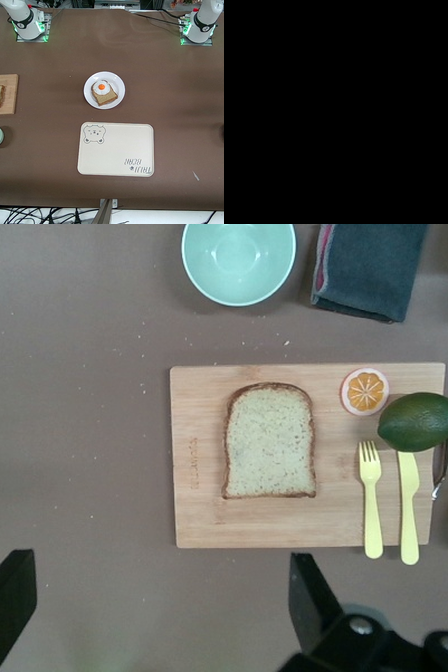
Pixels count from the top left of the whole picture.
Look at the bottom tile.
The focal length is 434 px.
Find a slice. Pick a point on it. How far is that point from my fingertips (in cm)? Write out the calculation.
Where the fingertips would meet: at (166, 563), depth: about 16.4 cm
Slice: at (268, 440), depth: about 52.0 cm
Ahead = object depth - fingertip depth = 52.0 - 16.4 = 35.6 cm
Right of the fingertips: about 9.9 cm
Down from the fingertips: about -1.8 cm
Distance = sqrt(ahead^2 + right^2 + down^2) = sqrt(35.6^2 + 9.9^2 + (-1.8)^2) = 37.0 cm
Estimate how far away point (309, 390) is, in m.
0.524
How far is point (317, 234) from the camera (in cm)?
50.0
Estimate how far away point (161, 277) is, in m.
0.515
